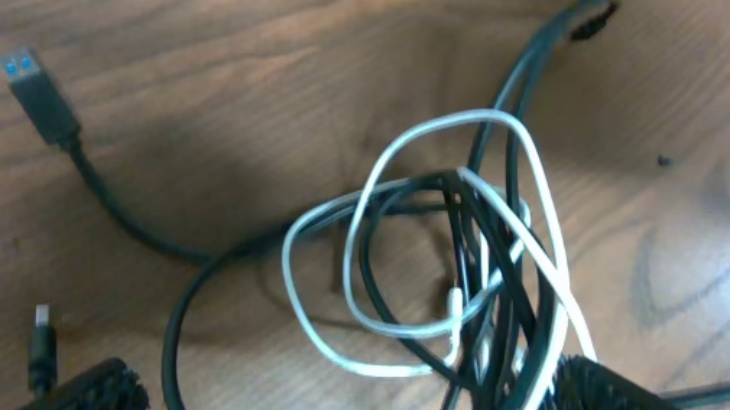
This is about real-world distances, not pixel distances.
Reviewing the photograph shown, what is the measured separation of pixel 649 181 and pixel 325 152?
0.195 m

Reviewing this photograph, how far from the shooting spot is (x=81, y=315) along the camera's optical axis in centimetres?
17.8

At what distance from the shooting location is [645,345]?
0.247 meters

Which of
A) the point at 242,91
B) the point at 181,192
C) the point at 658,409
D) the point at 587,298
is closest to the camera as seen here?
the point at 658,409

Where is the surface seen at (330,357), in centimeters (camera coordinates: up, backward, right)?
(-6.4, -19.6, -1.5)

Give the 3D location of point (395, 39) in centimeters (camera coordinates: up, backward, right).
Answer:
(9.0, -25.8, 1.6)

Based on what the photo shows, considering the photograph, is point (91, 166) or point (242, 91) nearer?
point (91, 166)

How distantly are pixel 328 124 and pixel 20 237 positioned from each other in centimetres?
14.0

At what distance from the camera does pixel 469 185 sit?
0.213m

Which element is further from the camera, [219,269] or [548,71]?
[548,71]

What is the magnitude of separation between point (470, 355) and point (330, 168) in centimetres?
10.7

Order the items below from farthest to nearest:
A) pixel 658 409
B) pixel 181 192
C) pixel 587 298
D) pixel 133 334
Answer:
pixel 587 298, pixel 181 192, pixel 133 334, pixel 658 409

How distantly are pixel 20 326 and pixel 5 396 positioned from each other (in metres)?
0.025

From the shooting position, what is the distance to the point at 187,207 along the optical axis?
20.1cm

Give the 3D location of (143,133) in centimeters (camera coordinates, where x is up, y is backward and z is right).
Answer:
(3.2, -20.5, -9.8)

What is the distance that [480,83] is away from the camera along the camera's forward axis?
0.874ft

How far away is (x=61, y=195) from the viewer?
0.188 meters

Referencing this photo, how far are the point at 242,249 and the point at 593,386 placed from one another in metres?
0.153

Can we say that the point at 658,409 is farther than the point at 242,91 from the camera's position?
No

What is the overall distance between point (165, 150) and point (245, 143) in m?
0.035

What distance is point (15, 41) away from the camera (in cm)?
20.1

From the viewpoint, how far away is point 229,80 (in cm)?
22.4

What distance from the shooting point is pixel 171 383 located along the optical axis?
0.178m
